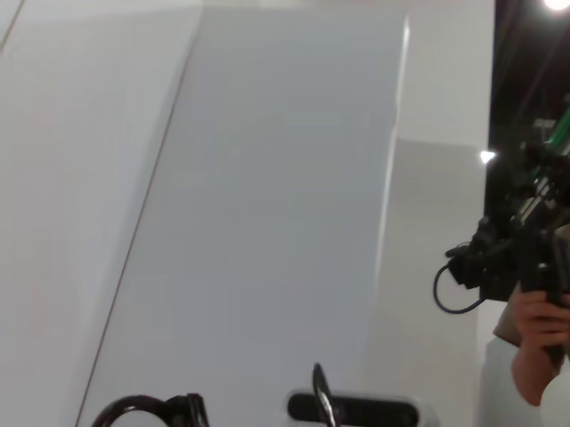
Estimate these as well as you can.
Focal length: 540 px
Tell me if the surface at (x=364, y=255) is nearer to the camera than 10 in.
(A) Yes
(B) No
(B)
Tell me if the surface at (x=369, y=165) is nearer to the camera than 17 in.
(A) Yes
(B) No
(B)
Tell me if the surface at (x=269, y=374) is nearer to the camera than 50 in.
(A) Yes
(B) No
(A)
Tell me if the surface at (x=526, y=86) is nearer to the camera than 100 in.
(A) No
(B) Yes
(A)
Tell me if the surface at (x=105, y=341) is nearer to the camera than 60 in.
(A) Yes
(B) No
(A)
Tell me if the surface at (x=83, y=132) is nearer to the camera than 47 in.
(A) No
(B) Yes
(B)
